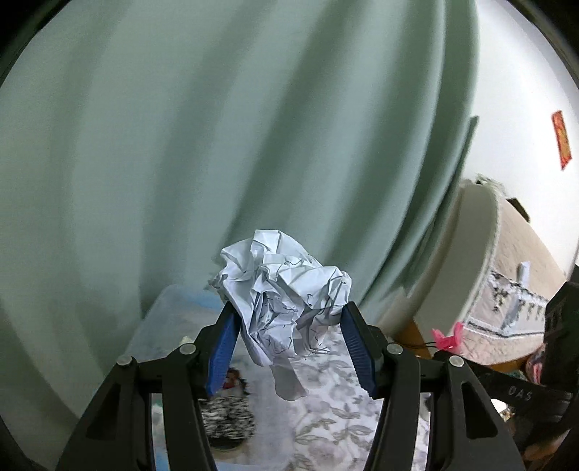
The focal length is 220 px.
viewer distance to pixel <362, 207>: 47.9 centimetres
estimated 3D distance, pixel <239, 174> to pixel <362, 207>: 27.9 centimetres
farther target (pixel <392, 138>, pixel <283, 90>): Pixel <392, 138>
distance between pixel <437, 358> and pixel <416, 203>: 41.1 centimetres
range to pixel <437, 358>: 14.8 centimetres
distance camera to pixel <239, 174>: 42.3 centimetres
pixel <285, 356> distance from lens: 10.3 centimetres
